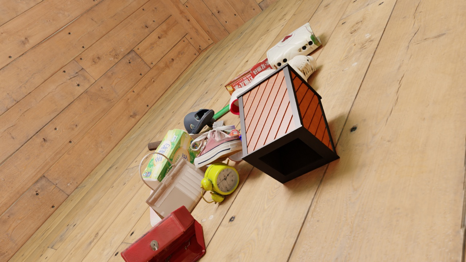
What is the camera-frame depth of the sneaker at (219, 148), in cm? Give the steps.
Edge pixels: (190, 148), (239, 133)
Real size across the line of sight ≈ 13.9 cm
Size in the image = √((239 - 190)² + (148 - 133)²) = 51 px
Focal length ≈ 330 px
Depth = focal length × real size / size in the image = 330 × 13.9 / 51 = 89.9 cm
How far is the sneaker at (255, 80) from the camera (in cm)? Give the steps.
Edge pixels: (269, 69), (233, 113)
Real size across the line of sight ≈ 20.7 cm
Size in the image = √((269 - 233)² + (113 - 69)²) = 57 px
Depth = focal length × real size / size in the image = 330 × 20.7 / 57 = 119.8 cm
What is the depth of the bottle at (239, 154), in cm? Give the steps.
Edge pixels: (236, 129), (235, 162)
Real size across the line of sight ≈ 10.0 cm
Size in the image = √((236 - 235)² + (162 - 129)²) = 33 px
Depth = focal length × real size / size in the image = 330 × 10.0 / 33 = 100.0 cm
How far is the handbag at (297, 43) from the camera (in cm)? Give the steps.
Edge pixels: (268, 63), (314, 33)
Real size across the line of sight ≈ 20.9 cm
Size in the image = √((314 - 268)² + (63 - 33)²) = 55 px
Depth = focal length × real size / size in the image = 330 × 20.9 / 55 = 125.4 cm
